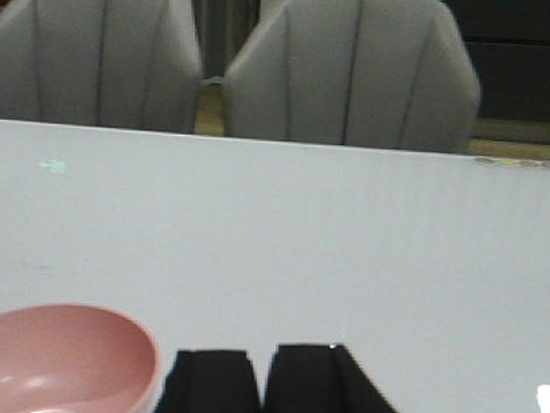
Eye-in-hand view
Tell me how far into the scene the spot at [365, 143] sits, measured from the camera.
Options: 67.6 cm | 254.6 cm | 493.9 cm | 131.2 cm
131.2 cm

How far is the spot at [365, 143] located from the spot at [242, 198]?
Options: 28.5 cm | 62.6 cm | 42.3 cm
62.6 cm

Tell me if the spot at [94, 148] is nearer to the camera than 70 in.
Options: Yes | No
Yes

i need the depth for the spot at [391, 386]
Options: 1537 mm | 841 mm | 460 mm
460 mm

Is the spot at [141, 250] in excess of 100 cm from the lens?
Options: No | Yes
No

